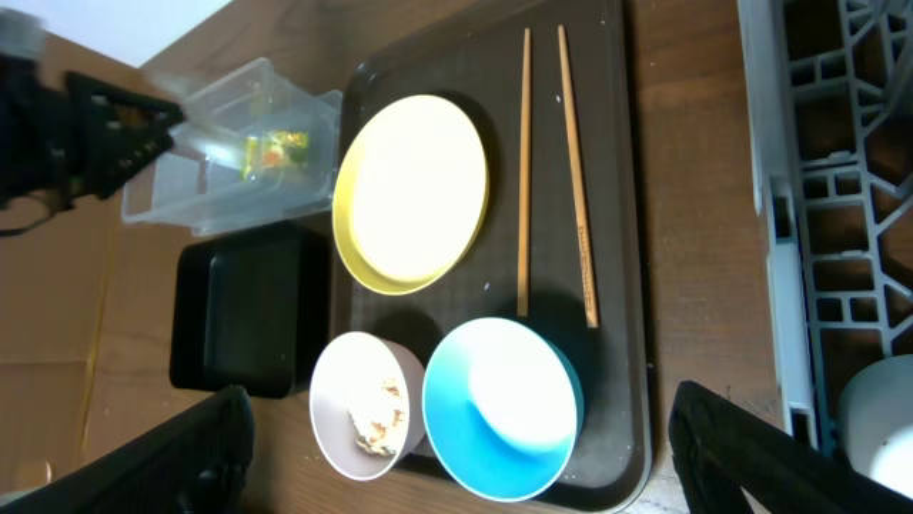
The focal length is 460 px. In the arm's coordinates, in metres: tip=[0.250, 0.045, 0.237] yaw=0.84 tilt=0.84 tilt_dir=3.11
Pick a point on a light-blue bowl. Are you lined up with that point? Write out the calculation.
Light-blue bowl: pixel (502, 397)
Going straight down, the gripper lands at: (680, 367)
Gap right in the image ≈ -0.126 m
Gap up in the image ≈ -0.027 m
Image right, in the arm's axes = (cos(yaw), sin(yaw)) = (cos(0.84), sin(0.84)) = (0.667, 0.745)
Image up, in the arm's axes = (-sin(yaw), cos(yaw)) = (-0.745, 0.667)
Move = gap right * image right + gap up * image up = -0.126 * (0.667, 0.745) + (-0.027) * (-0.745, 0.667) = (-0.064, -0.112) m
Goal = tip + move = (0.250, 0.045) + (-0.064, -0.112) = (0.186, -0.067) m
Distance to move = sqrt((-0.064)^2 + (-0.112)^2) = 0.129 m
Lined up (within 0.02 m)? 0.129 >= 0.02, so no
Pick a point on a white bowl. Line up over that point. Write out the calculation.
White bowl: pixel (363, 359)
Going straight down, the gripper lands at: (680, 367)
Gap right in the image ≈ -0.258 m
Gap up in the image ≈ -0.003 m
Image right, in the arm's axes = (cos(yaw), sin(yaw)) = (cos(0.84), sin(0.84)) = (0.667, 0.745)
Image up, in the arm's axes = (-sin(yaw), cos(yaw)) = (-0.745, 0.667)
Move = gap right * image right + gap up * image up = -0.258 * (0.667, 0.745) + (-0.003) * (-0.745, 0.667) = (-0.170, -0.194) m
Goal = tip + move = (0.250, 0.045) + (-0.170, -0.194) = (0.080, -0.149) m
Distance to move = sqrt((-0.170)^2 + (-0.194)^2) = 0.258 m
Lined up before the move (within 0.02 m)? 0.258 >= 0.02, so no
